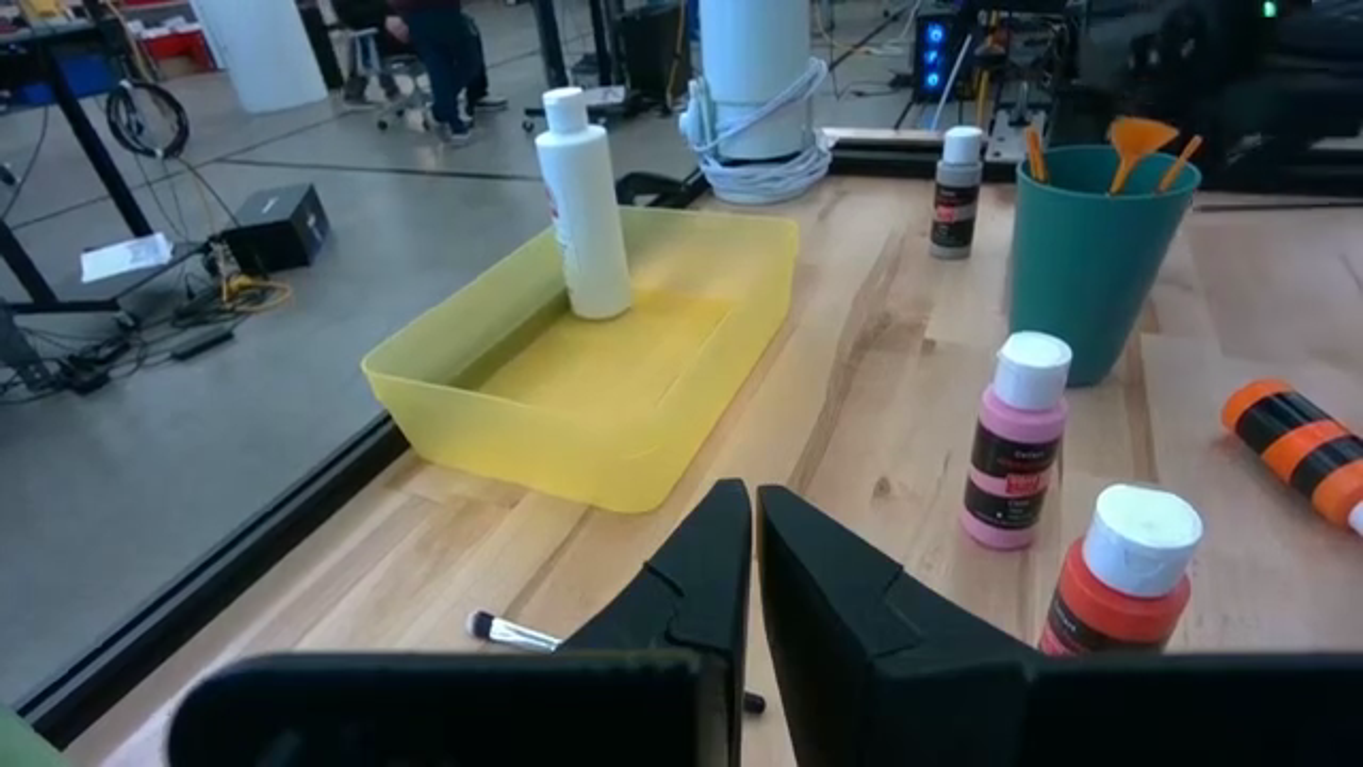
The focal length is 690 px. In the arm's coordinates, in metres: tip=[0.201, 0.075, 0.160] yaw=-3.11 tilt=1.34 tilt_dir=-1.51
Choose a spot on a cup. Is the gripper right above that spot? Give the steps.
Cup: pixel (1091, 237)
Where the gripper would land: below the picture
Offset right in the picture ≈ 0.191 m
Offset up in the picture ≈ 0.259 m
Picture right, in the arm's axes = (cos(yaw), sin(yaw)) = (cos(-3.11), sin(-3.11)) = (-1.000, -0.032)
Picture up, in the arm's axes = (-sin(yaw), cos(yaw)) = (0.032, -1.000)
Move = offset right × picture right + offset up × picture up = 0.191 × (-1.000, -0.032) + 0.259 × (0.032, -1.000) = (-0.183, -0.265) m
New position = tip + move = (0.201, 0.075) + (-0.183, -0.265) = (0.018, -0.190) m
Distance to move = √((-0.183)² + (-0.265)²) = 0.322 m
Lined up (within 0.02 m)? 0.322 ≥ 0.02, so no
